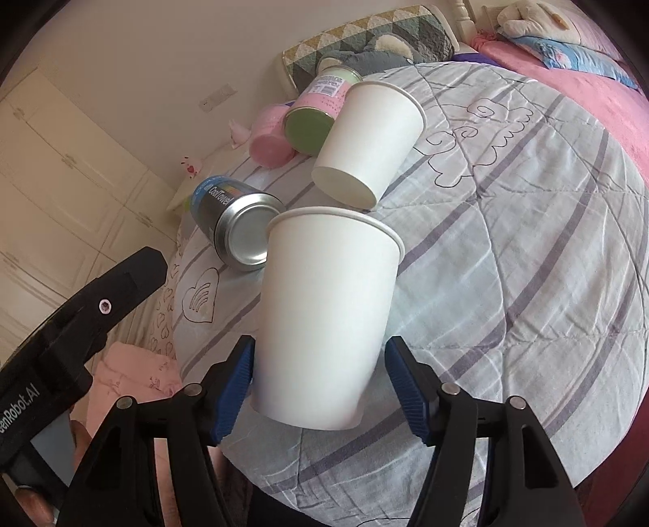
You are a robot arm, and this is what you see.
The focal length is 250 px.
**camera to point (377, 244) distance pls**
Its depth is about 100 mm.

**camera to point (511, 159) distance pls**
Its depth is about 131 mm.

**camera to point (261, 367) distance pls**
Its depth is about 98 mm.

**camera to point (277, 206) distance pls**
Its depth is about 183 mm.

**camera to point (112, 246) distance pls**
Its depth is about 1290 mm.

